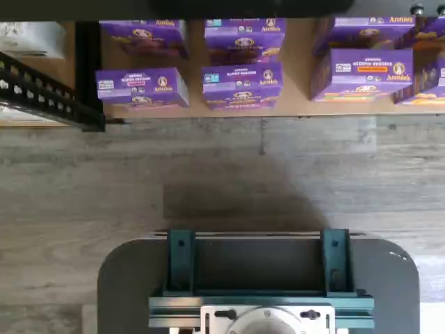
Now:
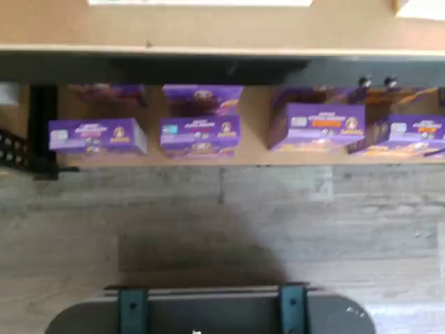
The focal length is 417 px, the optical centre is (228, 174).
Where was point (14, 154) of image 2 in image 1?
[64, 104]
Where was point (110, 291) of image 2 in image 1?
[160, 232]
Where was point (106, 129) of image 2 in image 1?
[150, 78]
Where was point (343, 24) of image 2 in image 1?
out of view
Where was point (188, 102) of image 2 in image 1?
[229, 51]
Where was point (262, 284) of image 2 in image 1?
[302, 234]
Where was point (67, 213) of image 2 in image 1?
[115, 164]
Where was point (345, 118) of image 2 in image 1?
[392, 63]
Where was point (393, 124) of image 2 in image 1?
[442, 70]
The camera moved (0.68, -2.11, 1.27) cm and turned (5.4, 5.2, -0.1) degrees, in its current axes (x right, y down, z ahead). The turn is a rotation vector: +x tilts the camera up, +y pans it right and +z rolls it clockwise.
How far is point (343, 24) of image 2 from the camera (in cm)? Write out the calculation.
Same point in image 1: out of view, so can't triangulate
Estimated depth ≈ 28.0 cm
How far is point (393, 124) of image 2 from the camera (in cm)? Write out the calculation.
Same point in image 1: (442, 70)
Lens distortion: small
Corrected for the turn = (442, 70) rotated by (-5.4, -5.2, 0.1) degrees = (393, 115)
Disparity in y = 115 − 124 = -9 px, too small to triangulate
Estimated depth ≈ 75.1 cm
